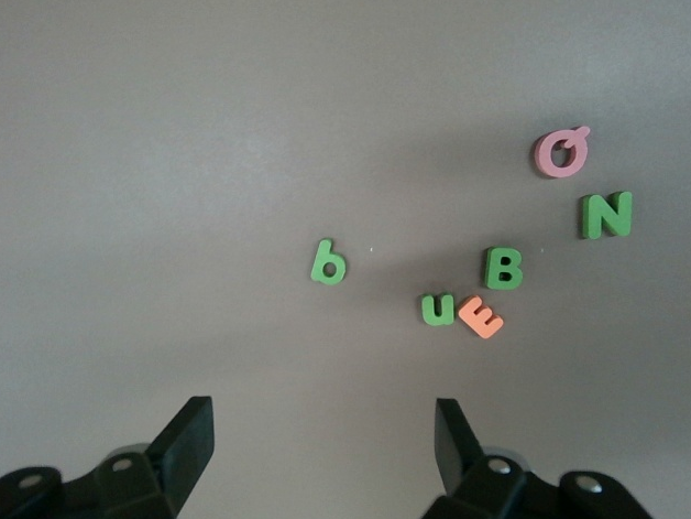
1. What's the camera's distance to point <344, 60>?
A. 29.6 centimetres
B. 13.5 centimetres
A.
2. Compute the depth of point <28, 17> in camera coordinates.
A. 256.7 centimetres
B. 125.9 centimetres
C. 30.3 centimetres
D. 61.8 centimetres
C.
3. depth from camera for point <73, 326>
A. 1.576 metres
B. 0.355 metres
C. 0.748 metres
B.
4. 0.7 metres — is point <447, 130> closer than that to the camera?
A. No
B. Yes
B.
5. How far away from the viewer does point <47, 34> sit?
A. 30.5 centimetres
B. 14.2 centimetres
A.
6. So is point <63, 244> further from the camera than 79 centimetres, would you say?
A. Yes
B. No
B.
